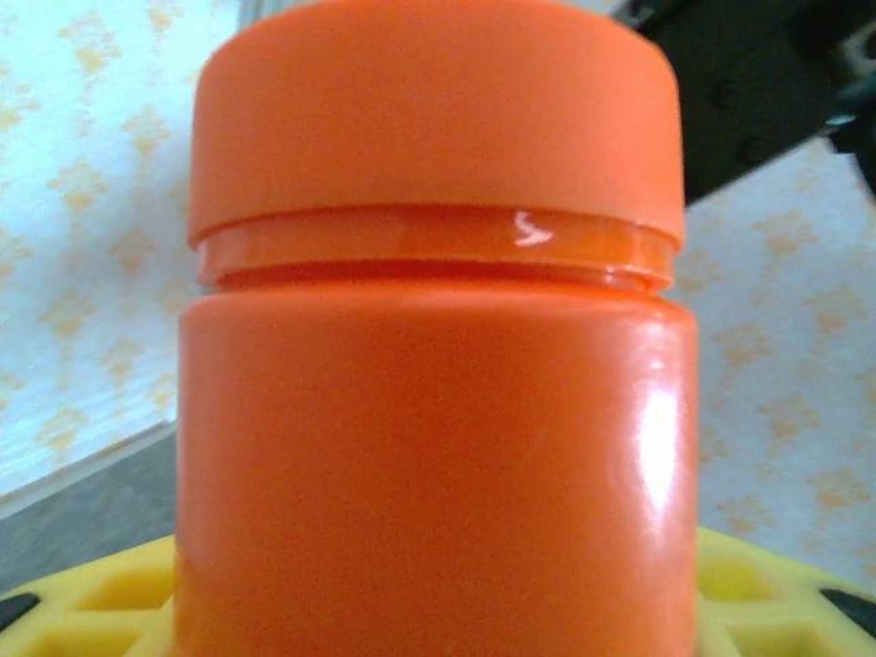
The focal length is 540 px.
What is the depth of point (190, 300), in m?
0.69
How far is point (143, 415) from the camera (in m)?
0.67
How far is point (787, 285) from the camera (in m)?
0.56
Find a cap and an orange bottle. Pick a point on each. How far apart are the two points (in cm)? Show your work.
Cap: at (342, 103), depth ≈ 5.0 cm
Orange bottle: at (440, 375), depth ≈ 4.7 cm
Difference in the image plane ≈ 2.6 cm
Depth difference = 5.0 - 4.7 = 0.3 cm
Distance = sqrt(difference in the image plane^2 + depth difference^2) = sqrt(2.6^2 + 0.3^2) = 2.6 cm
